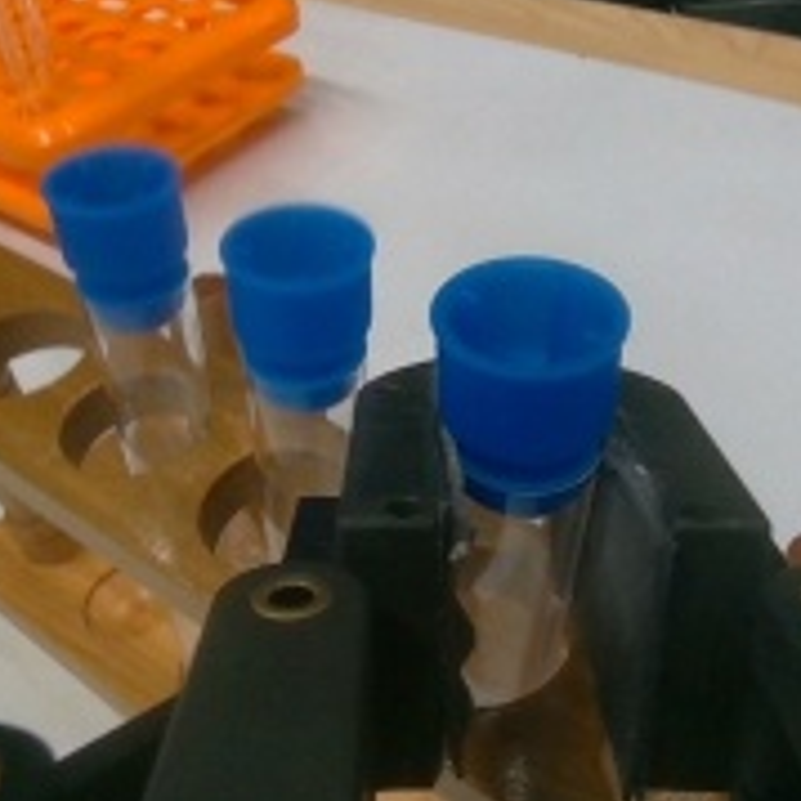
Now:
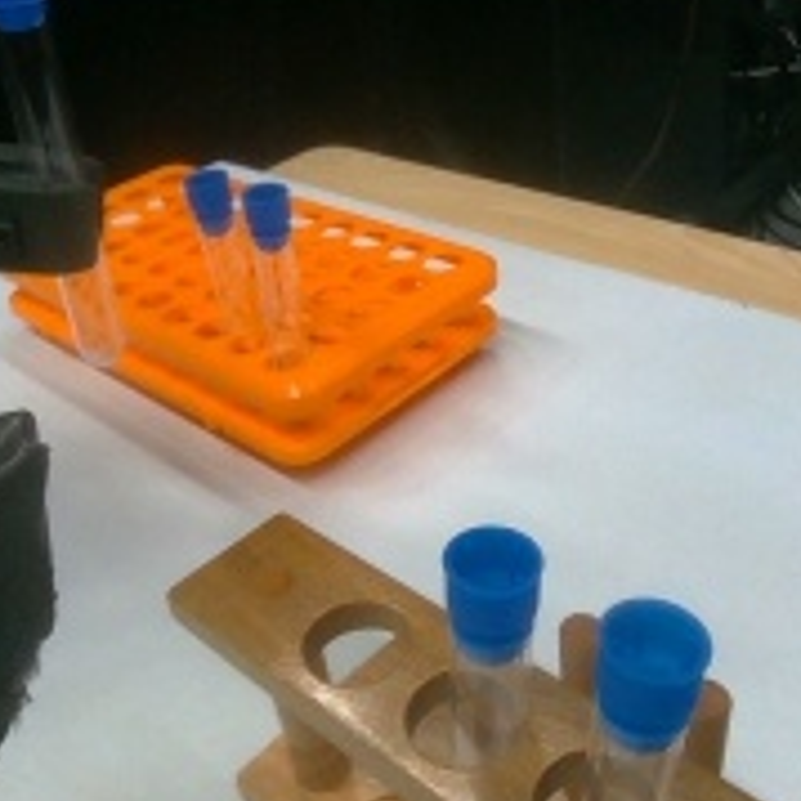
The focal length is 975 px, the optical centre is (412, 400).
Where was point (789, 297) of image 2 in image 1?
[634, 55]
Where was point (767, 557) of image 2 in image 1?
hidden
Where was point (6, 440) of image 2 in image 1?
on the gripper
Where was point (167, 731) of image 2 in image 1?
out of view
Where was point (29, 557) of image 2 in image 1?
on the gripper
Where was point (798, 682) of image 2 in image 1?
hidden
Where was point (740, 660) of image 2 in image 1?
hidden
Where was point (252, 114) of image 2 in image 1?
out of view
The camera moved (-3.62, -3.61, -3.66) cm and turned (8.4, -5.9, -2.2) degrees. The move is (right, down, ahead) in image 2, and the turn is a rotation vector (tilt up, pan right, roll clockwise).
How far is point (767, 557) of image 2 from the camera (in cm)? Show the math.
Match in image 1: hidden, so can't triangulate
Estimated depth ≈ 31.9 cm
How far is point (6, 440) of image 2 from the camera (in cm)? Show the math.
Match in image 1: it moves with the camera, so can't triangulate
Estimated depth ≈ 8.1 cm
